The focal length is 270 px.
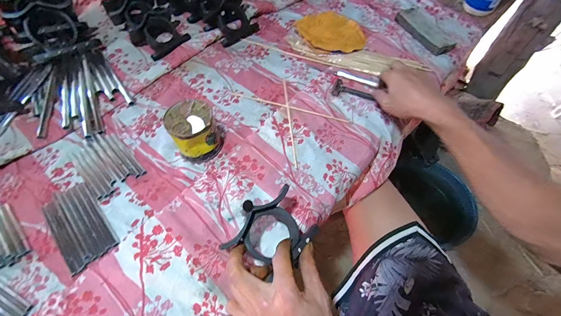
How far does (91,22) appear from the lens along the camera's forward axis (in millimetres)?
660

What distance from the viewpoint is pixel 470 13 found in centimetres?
67.3

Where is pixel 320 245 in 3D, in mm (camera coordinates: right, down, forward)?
(140, 304, 924)

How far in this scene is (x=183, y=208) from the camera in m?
0.397

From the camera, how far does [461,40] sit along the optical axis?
62.7cm

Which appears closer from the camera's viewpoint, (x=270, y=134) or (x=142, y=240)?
(x=142, y=240)

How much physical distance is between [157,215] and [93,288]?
0.113m

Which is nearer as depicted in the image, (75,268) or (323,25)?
(75,268)

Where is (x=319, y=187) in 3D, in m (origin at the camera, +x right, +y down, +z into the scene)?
(0.062, 0.047, 0.417)

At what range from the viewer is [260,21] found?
2.160 feet

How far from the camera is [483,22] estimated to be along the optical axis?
2.169 feet

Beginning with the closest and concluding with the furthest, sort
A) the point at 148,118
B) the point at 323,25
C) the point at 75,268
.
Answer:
the point at 75,268, the point at 148,118, the point at 323,25

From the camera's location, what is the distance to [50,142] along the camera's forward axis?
1.524ft

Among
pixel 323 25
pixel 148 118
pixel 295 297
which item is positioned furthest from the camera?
pixel 323 25

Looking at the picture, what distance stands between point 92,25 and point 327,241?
927 millimetres

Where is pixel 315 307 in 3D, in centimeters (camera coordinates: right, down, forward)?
(3.6, 15.2, 26.9)

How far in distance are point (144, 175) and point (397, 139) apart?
1.477 feet

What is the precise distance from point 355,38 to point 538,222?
0.472m

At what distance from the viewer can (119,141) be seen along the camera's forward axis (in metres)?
0.468

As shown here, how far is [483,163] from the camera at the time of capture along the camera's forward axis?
366 millimetres

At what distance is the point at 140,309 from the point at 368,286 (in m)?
0.350

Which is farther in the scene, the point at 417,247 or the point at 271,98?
the point at 271,98

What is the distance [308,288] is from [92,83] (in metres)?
0.554
